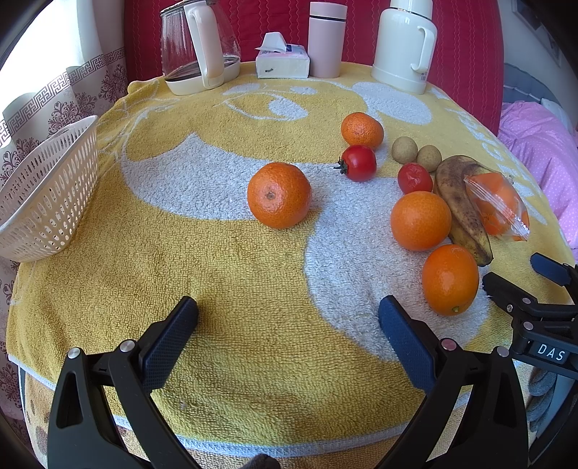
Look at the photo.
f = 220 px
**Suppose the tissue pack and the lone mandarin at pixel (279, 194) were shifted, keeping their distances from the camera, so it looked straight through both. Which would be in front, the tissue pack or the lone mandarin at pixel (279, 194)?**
the lone mandarin

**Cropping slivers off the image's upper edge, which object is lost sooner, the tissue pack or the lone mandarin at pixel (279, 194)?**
the tissue pack

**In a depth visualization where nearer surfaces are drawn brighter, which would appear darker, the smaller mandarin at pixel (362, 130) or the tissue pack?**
the tissue pack

